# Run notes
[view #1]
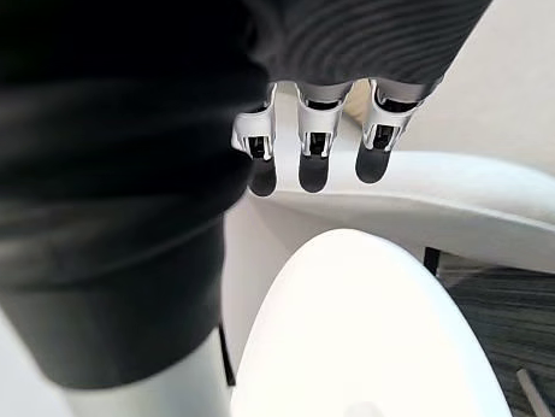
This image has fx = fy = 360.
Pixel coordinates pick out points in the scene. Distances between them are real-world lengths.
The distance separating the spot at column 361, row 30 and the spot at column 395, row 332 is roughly 25 centimeters.
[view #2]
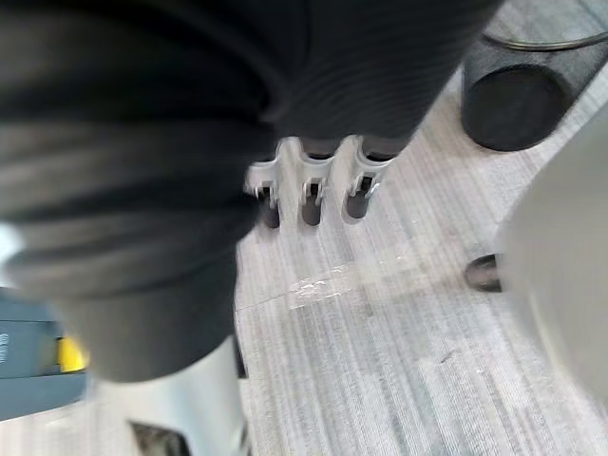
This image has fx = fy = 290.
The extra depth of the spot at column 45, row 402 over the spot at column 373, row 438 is 15 centimeters.
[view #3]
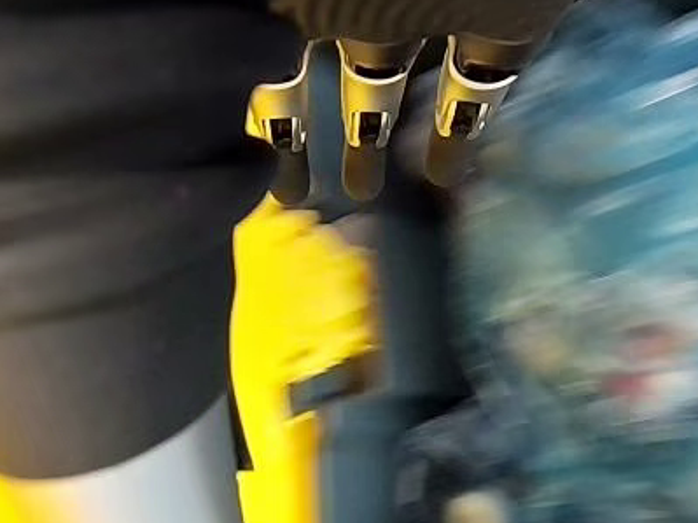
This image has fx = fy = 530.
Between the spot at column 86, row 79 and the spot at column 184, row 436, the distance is 4 centimeters.
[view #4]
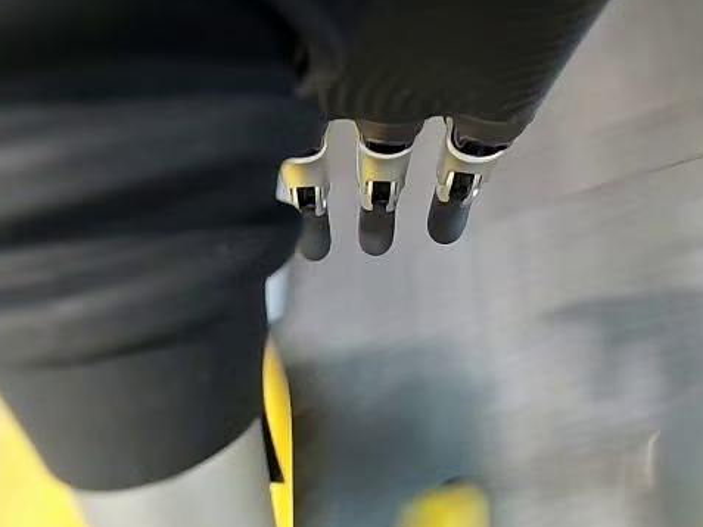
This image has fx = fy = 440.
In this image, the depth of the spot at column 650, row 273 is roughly 50 centimeters.
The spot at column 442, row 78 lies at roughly 7 centimeters from the camera.
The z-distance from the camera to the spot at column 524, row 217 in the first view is 34 centimeters.
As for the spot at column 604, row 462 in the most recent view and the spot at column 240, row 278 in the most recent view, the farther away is the spot at column 604, row 462 in the most recent view.
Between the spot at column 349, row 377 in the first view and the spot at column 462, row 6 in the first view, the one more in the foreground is the spot at column 462, row 6 in the first view.
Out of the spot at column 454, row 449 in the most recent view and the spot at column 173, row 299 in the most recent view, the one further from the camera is the spot at column 454, row 449 in the most recent view.
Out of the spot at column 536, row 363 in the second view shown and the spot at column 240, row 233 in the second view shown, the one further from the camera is the spot at column 536, row 363 in the second view shown.
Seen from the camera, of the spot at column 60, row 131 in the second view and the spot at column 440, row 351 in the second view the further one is the spot at column 440, row 351 in the second view.
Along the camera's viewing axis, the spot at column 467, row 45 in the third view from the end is 6 centimeters out.
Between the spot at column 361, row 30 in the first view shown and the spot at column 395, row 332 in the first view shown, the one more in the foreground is the spot at column 361, row 30 in the first view shown.
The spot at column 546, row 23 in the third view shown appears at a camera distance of 7 centimeters.
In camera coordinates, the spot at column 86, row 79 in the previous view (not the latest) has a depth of 4 centimeters.
